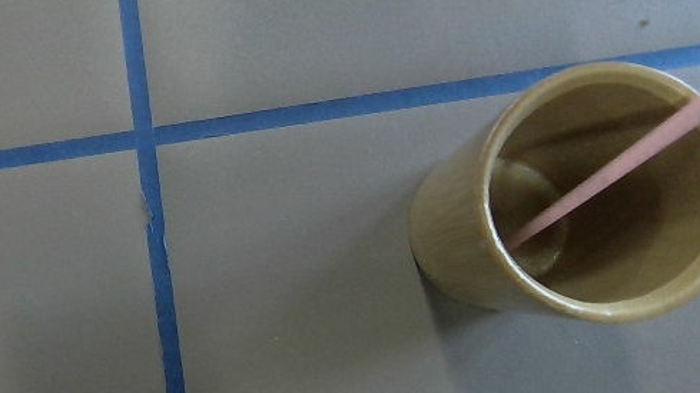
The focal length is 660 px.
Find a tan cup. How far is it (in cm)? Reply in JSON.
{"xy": [629, 257], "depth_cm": 25.9}
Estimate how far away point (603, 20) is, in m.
0.339
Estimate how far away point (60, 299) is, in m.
0.349
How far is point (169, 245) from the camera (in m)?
0.347
